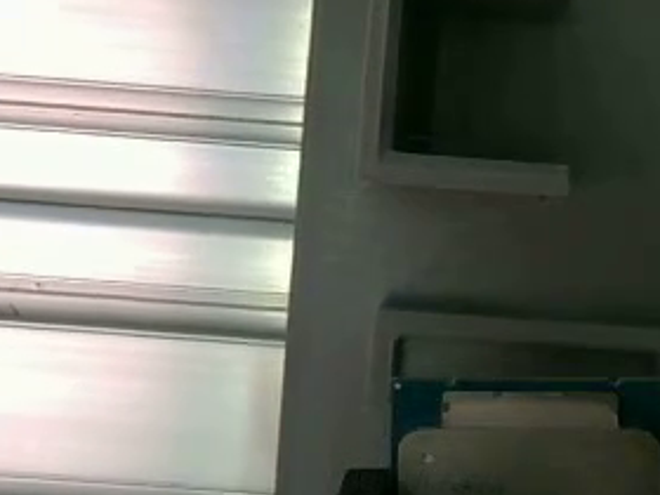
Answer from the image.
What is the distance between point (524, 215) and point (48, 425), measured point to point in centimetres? 10.5
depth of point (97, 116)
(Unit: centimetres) 19.5
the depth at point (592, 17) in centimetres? 17.4
